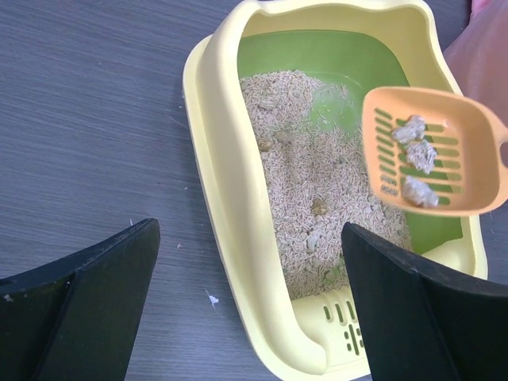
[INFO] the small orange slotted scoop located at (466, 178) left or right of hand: right
